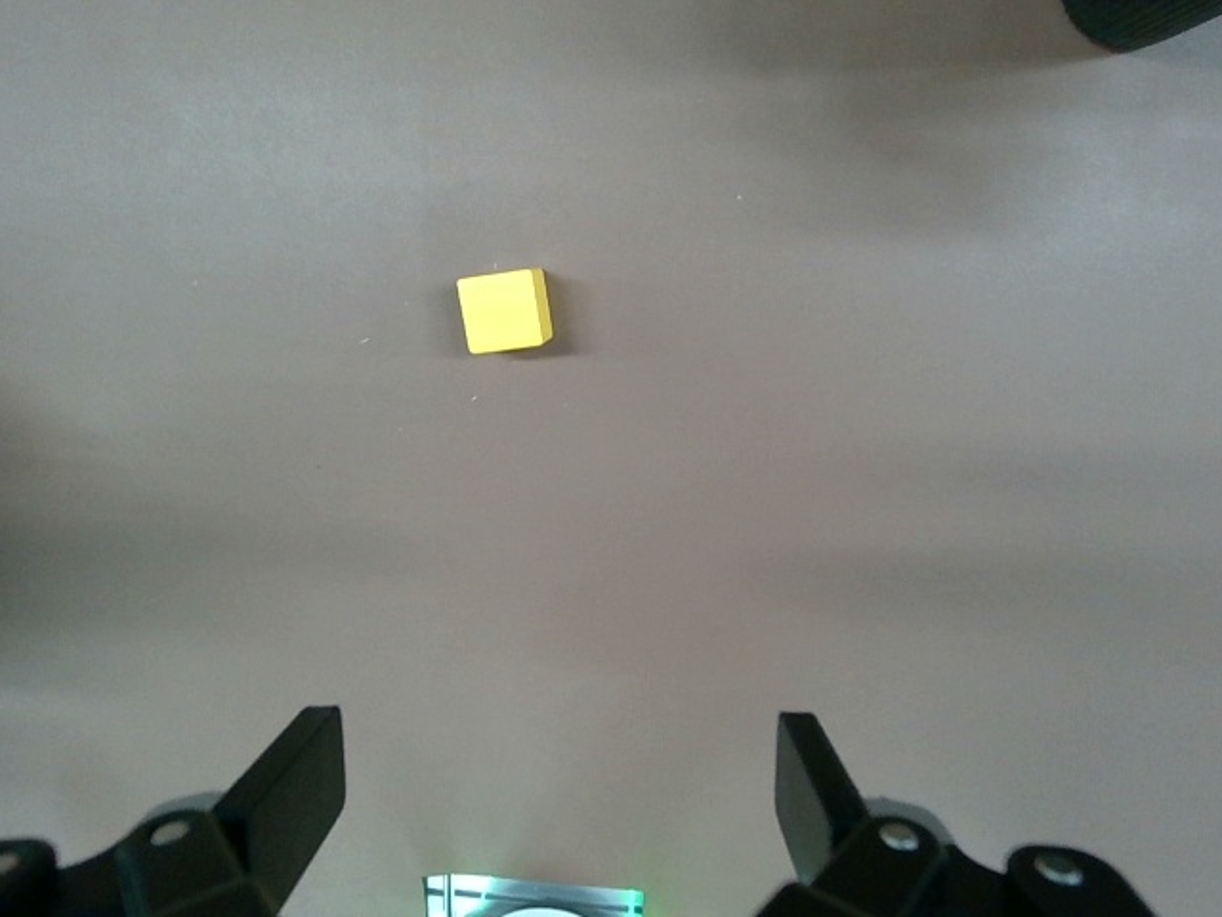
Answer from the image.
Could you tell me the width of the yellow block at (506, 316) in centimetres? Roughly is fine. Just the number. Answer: 6
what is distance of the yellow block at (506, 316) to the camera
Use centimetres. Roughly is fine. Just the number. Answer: 48
